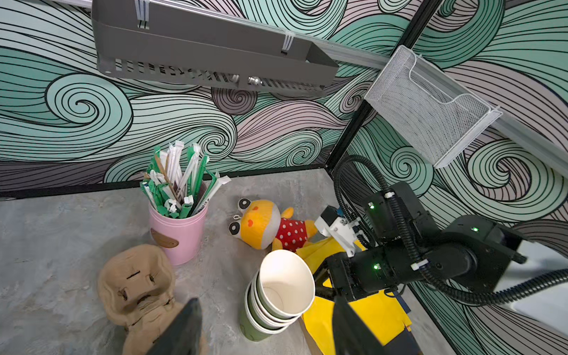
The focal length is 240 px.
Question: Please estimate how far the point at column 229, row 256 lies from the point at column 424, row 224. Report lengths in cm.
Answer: Looks like 39.5 centimetres.

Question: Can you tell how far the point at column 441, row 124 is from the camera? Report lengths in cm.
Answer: It's roughly 56.7 centimetres from the lens.

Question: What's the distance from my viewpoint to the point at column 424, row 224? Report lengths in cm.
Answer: 33.3 centimetres or so.

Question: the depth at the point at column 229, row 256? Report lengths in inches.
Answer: Estimated at 21.4 inches.

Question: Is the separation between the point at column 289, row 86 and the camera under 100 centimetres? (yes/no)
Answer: yes

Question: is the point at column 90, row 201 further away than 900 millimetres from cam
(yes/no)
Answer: no

